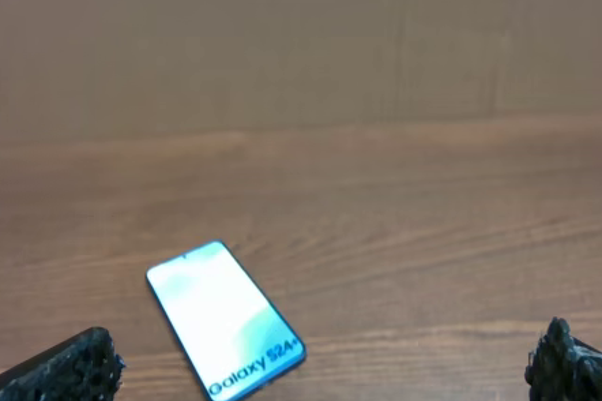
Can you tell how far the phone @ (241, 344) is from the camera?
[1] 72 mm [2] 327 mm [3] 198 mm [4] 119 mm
[2] 327 mm
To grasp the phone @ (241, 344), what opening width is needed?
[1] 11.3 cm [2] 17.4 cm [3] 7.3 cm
[3] 7.3 cm
